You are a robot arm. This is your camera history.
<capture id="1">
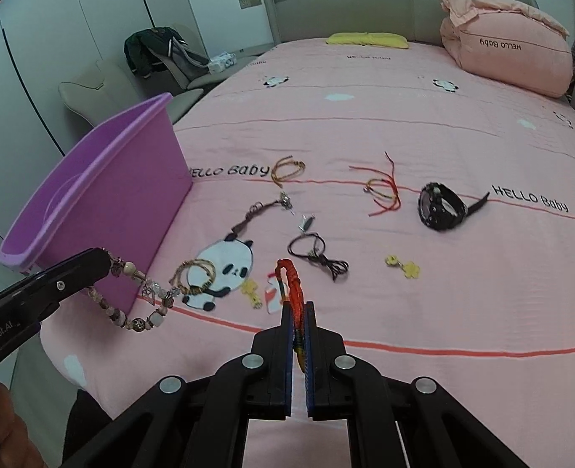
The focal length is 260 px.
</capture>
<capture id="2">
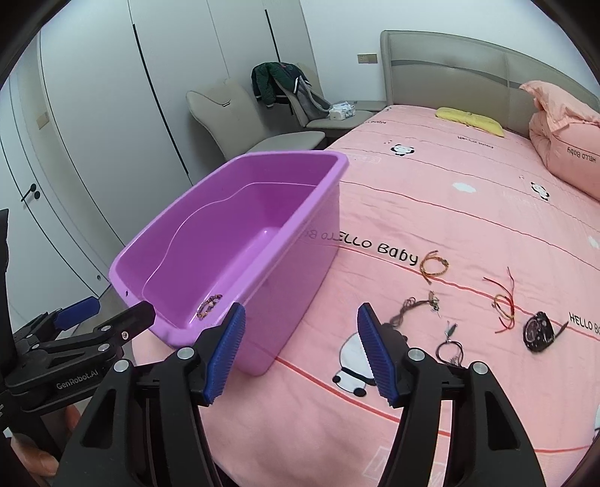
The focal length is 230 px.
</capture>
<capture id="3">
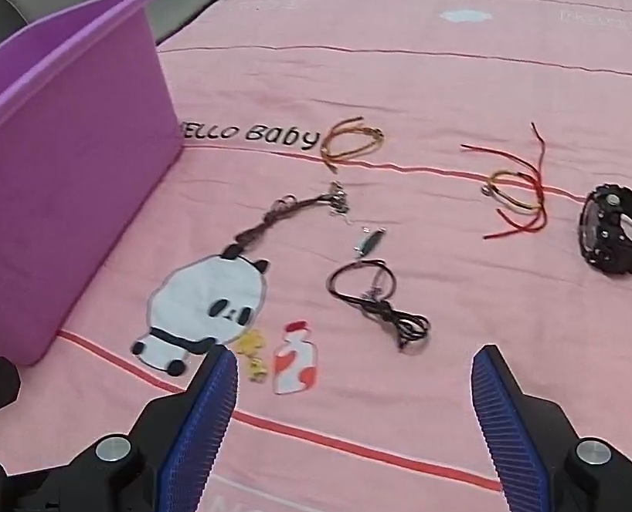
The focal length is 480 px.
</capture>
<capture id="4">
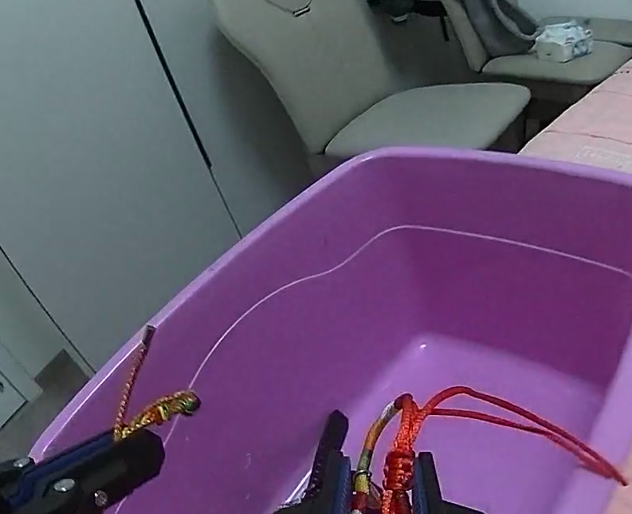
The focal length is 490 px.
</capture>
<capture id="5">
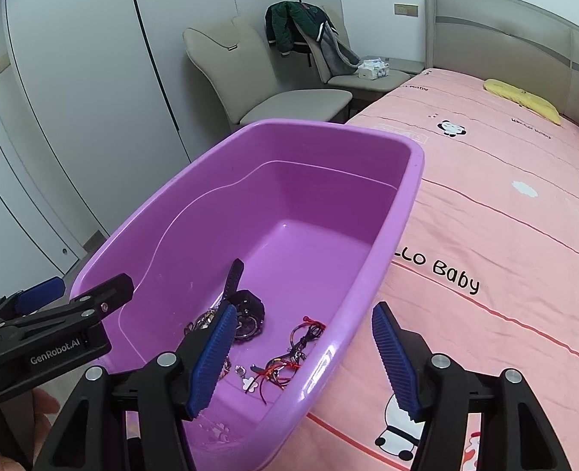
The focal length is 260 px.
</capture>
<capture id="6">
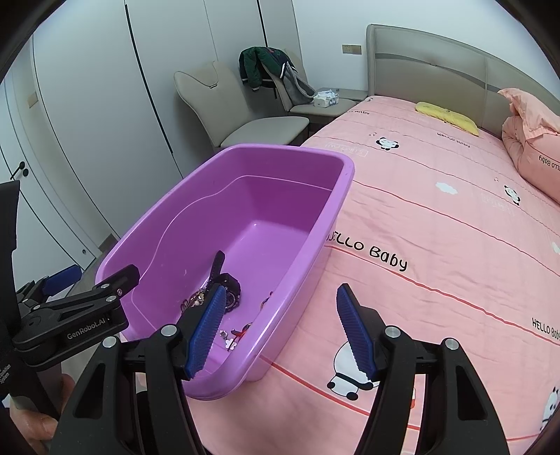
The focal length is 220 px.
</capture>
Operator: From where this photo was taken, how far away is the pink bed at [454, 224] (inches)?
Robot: 16.2
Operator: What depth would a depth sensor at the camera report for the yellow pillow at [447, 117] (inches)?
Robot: 35.3
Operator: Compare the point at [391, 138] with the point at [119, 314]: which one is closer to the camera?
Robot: point at [119, 314]
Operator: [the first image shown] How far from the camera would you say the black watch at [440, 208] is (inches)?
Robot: 11.3
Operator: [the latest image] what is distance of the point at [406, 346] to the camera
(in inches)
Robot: 2.6
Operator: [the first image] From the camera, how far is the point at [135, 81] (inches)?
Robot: 46.0
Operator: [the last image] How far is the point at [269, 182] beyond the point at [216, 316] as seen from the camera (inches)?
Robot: 12.0
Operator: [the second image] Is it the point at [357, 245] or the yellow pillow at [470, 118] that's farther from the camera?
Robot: yellow pillow at [470, 118]
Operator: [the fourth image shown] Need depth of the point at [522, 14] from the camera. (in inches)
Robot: 46.0
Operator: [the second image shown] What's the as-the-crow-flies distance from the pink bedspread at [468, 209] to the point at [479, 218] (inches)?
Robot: 1.6
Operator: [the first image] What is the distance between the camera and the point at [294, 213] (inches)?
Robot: 14.5
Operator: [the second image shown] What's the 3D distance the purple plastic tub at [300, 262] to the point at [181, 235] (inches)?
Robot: 8.9
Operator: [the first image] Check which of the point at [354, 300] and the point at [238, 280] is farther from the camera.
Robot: point at [238, 280]
